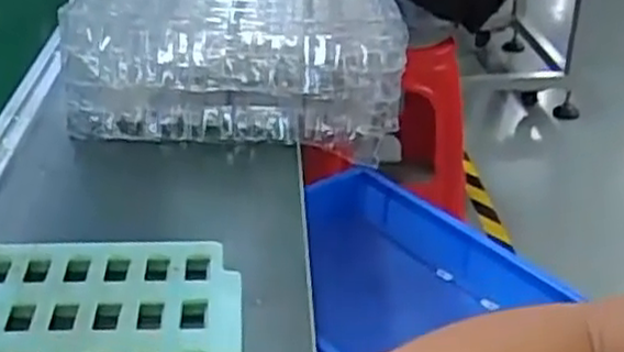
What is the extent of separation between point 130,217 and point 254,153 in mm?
142

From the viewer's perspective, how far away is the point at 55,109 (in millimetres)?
823

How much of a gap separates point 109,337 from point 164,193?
0.257m

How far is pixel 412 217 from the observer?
1097 millimetres

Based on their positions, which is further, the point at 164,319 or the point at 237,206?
the point at 237,206

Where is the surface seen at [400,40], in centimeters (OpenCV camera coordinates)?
(9.0, -14.0, 81.7)

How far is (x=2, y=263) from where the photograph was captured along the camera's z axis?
24.55 inches

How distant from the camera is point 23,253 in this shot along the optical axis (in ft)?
2.053

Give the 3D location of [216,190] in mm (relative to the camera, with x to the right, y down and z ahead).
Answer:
(-98, 15, 802)

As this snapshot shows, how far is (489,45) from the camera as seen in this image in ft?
9.338

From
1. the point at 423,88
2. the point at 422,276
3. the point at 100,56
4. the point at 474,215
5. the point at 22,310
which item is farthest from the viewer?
the point at 474,215

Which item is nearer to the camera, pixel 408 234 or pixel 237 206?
pixel 237 206

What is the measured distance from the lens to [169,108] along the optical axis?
0.809m

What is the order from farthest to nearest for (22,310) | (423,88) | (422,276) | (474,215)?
(474,215) > (423,88) > (422,276) > (22,310)

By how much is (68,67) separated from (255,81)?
0.652ft

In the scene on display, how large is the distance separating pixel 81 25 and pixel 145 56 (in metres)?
0.074

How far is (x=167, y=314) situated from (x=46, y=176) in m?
0.247

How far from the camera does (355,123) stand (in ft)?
2.727

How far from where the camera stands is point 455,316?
102.1cm

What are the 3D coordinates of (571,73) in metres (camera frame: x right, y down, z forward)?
(0.817, -0.326, 2.563)

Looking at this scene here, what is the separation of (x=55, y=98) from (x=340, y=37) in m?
0.309

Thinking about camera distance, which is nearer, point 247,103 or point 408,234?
point 247,103

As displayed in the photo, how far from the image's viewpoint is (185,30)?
2.551ft
